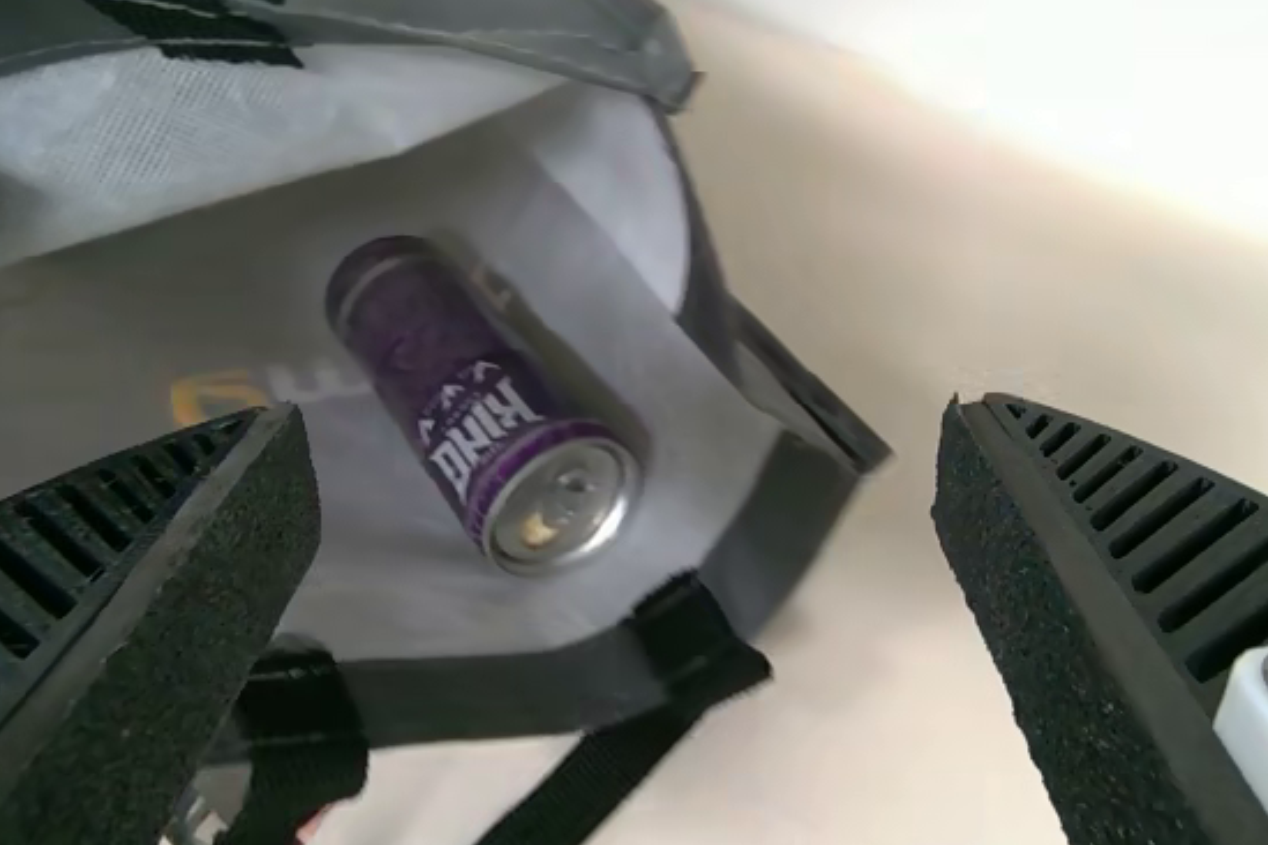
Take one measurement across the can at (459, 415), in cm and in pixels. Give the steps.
Real size ≈ 4.9 cm
Endpoints: (419, 454), (528, 351)
Size in the image = sqrt((528 - 419)^2 + (454 - 351)^2) = 150 px
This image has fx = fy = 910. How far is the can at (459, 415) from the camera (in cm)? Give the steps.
Distance = focal length * real size / size in the image = 910 * 4.9 / 150 = 29.7 cm
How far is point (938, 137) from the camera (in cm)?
40.9
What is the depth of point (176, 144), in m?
0.188
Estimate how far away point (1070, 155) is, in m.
0.390
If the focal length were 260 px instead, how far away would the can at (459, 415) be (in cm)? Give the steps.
Distance = focal length * real size / size in the image = 260 * 4.9 / 150 = 8.5 cm
